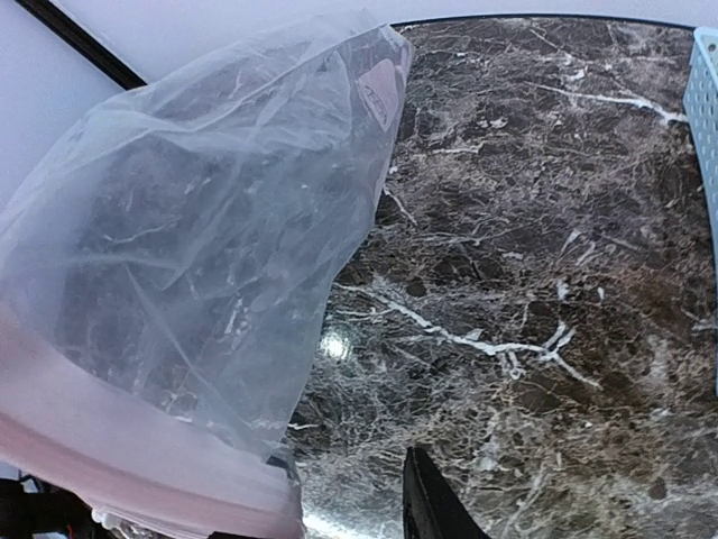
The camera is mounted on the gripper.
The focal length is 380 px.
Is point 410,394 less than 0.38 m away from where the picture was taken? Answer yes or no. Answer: Yes.
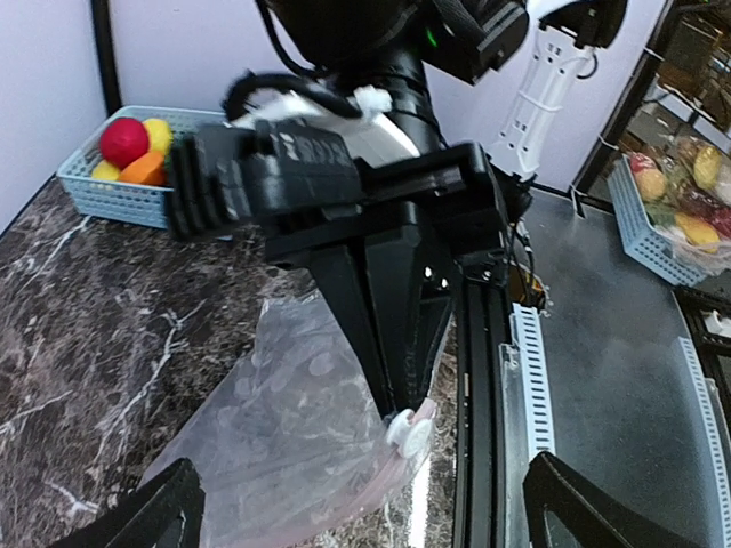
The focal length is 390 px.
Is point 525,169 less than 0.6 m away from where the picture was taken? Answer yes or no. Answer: Yes.
